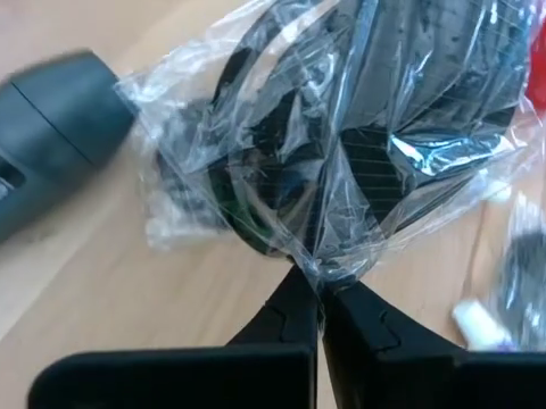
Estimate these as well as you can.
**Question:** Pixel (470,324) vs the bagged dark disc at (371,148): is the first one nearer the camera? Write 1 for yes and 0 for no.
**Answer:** 0

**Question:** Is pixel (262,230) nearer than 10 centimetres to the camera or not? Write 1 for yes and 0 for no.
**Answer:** 1

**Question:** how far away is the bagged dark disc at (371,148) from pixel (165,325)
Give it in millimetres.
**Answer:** 124 millimetres.

